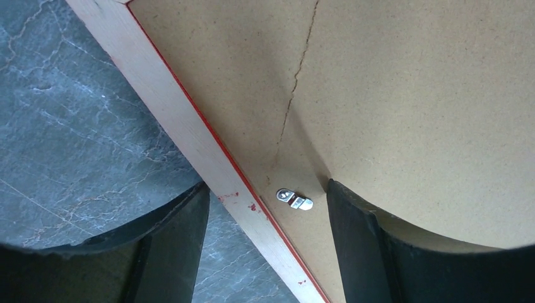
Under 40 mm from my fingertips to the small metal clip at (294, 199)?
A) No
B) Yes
B) Yes

